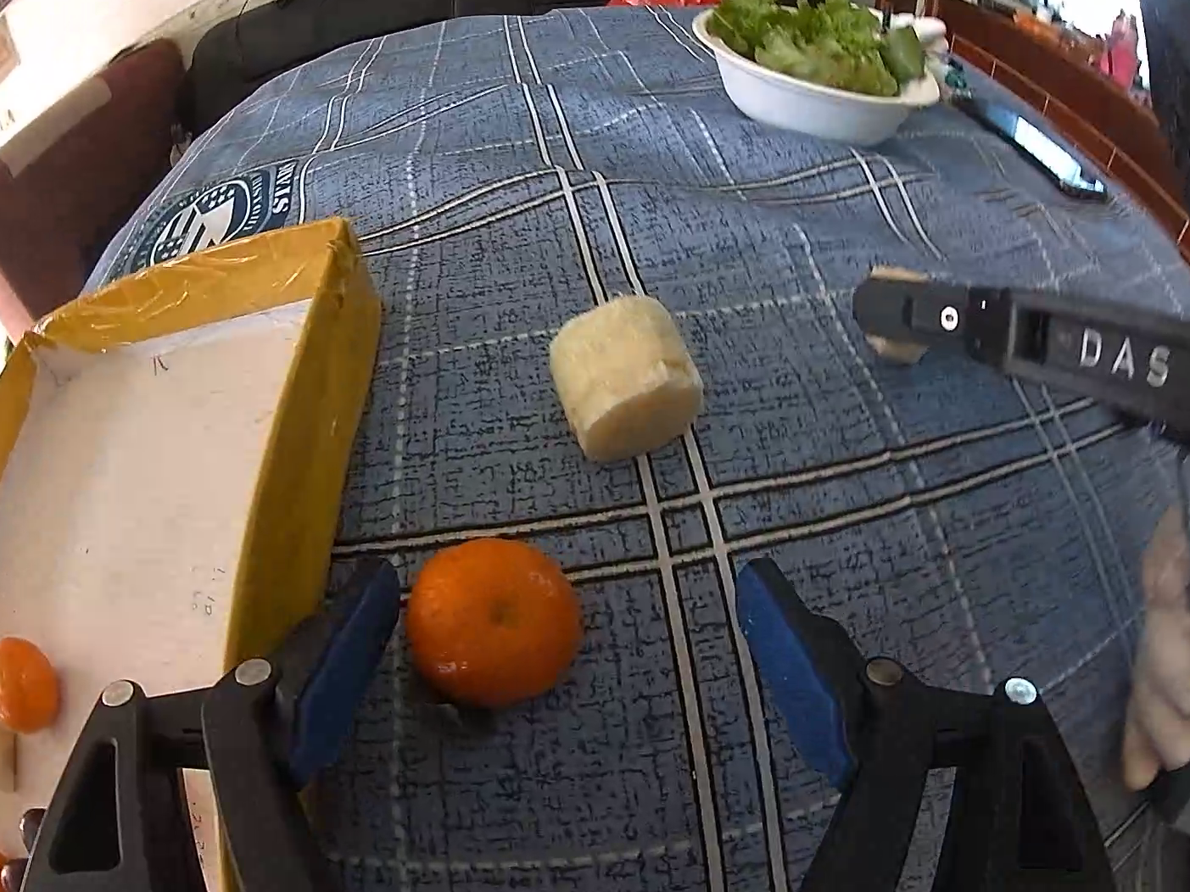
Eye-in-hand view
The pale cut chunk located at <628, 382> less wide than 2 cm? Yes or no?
no
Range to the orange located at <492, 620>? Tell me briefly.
It's 9.4 cm away.
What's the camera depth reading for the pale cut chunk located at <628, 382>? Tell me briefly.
12.3 cm from the camera.
